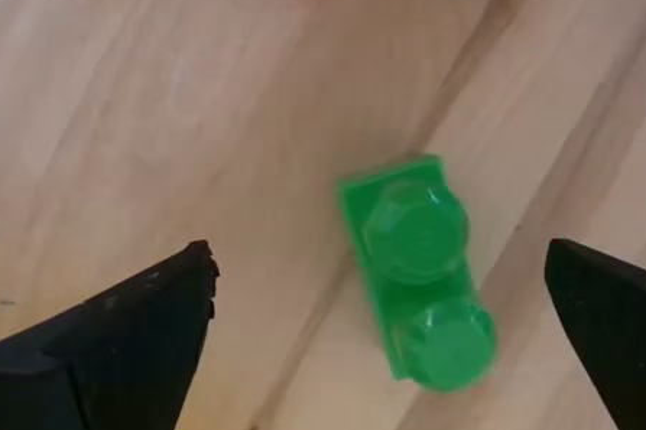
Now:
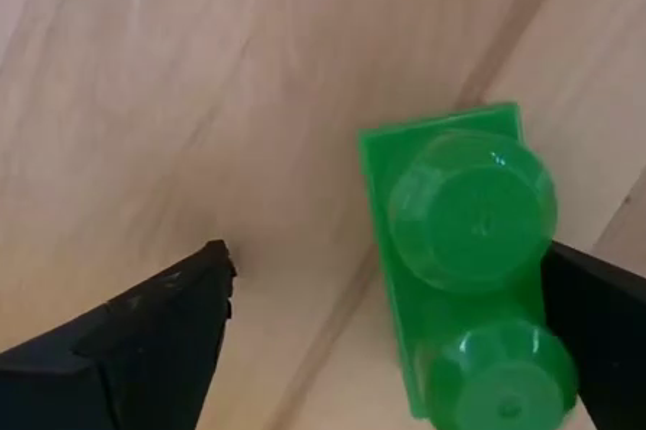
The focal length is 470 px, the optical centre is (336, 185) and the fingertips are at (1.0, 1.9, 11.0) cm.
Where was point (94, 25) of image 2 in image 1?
[139, 102]
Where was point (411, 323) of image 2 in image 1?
[387, 306]
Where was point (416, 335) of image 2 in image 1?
[392, 316]
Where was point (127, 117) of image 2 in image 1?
[160, 168]
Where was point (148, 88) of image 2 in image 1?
[177, 147]
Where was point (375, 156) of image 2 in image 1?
[351, 201]
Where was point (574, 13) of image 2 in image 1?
[481, 95]
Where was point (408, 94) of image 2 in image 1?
[371, 148]
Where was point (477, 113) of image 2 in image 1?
[417, 165]
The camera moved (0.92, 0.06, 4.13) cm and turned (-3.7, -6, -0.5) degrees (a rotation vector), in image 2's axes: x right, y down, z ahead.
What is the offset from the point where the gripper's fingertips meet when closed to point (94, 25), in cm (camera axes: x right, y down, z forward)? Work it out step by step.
Same point in image 1: (139, 102)
Lens distortion: small
With the camera's turn undone = (139, 102) rotated by (3.7, 6, 0.5) degrees = (193, 73)
Shift in x = 193 - 94 = 99 px
Pixels from centre = 193 - 336 = -143 px
Depth = (focal length * move right - pixels from centre * move ahead) / shift = (470 * 0.92 - (-143) * 4.13) / 99 = (432.4 - (-590.59)) / 99 = 1022.99 / 99 = 10.3 cm
Right of the camera = (x - centre x) * depth / focal length = (94 - 336) * 10.3 / 470 = -5.3 cm
Down from the camera = (y - centre y) * depth / focal length = (25 - 185) * 10.3 / 470 = -3.5 cm
Offset = (right, down, depth) - fingertips = (-5.3, -3.5, 10.3) - (1.0, 1.9, 11.0) = (-6.3, -5.4, -0.7) cm
Would closing now pinch that exact spot? no
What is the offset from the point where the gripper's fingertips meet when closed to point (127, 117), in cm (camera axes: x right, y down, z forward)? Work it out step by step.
Same point in image 1: (160, 168)
Lens distortion: small
With the camera's turn undone = (160, 168) rotated by (3.7, 6, 0.5) degrees = (214, 137)
Shift in x = 214 - 127 = 87 px
Pixels from centre = 214 - 336 = -122 px
Depth = (focal length * move right - pixels from centre * move ahead) / shift = (470 * 0.92 - (-122) * 4.13) / 87 = (432.4 - (-503.86)) / 87 = 936.26 / 87 = 10.8 cm
Right of the camera = (x - centre x) * depth / focal length = (127 - 336) * 10.8 / 470 = -4.8 cm
Down from the camera = (y - centre y) * depth / focal length = (117 - 185) * 10.8 / 470 = -1.6 cm
Offset = (right, down, depth) - fingertips = (-4.8, -1.6, 10.8) - (1.0, 1.9, 11.0) = (-5.8, -3.5, -0.2) cm
Would closing now pinch that exact spot? no
